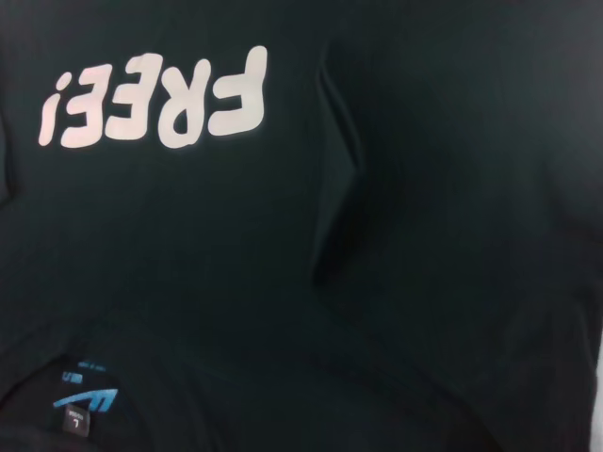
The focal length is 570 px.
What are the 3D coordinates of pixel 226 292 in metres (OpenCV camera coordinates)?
(-0.038, 0.030, 0.266)

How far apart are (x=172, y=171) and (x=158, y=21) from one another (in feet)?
0.342

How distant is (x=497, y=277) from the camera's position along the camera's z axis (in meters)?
0.210

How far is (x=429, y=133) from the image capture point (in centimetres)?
23.9

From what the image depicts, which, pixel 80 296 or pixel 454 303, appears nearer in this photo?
pixel 454 303

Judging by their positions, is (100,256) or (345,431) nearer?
(345,431)

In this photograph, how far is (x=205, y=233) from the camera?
283 millimetres

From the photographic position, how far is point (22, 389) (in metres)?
0.310

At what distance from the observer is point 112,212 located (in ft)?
1.045

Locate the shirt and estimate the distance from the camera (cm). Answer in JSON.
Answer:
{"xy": [452, 188], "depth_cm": 22.7}

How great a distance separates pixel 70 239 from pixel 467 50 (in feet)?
0.772

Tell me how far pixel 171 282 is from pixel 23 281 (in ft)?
0.368

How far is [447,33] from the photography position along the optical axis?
0.814 feet

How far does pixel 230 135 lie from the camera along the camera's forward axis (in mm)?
292

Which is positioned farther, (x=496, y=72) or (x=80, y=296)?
(x=80, y=296)

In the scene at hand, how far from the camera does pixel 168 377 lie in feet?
0.876

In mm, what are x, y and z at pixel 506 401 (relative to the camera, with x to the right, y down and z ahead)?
(68, 60, 197)

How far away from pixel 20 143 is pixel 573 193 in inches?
13.21
